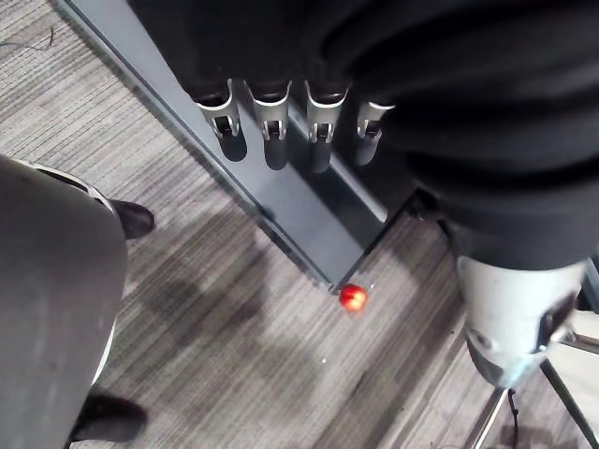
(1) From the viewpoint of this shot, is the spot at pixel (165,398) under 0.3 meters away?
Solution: no
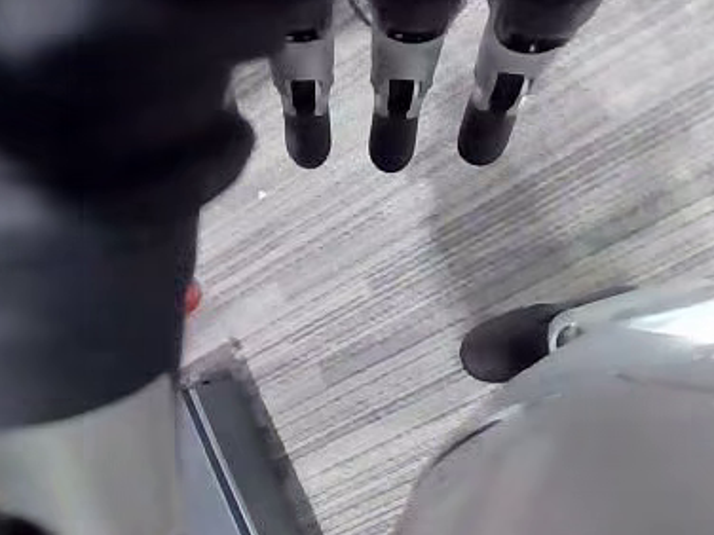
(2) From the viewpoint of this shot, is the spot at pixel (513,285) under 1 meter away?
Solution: yes
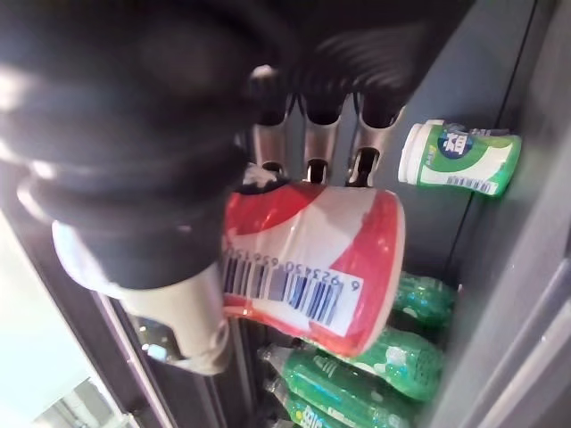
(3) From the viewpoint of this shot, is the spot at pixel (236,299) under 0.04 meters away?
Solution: no
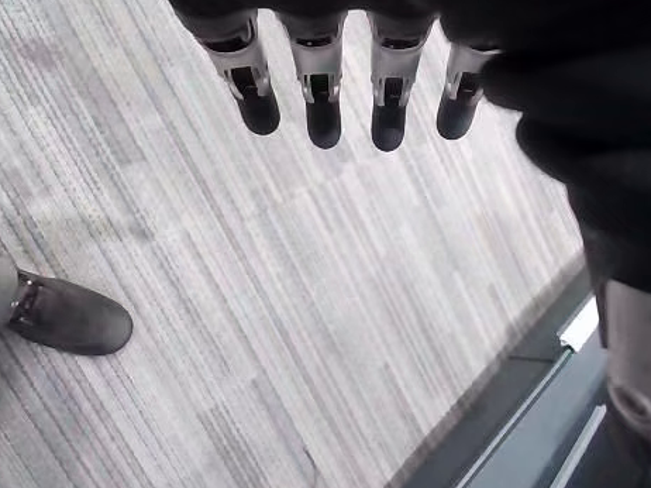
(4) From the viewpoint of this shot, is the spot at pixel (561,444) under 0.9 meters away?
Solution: yes
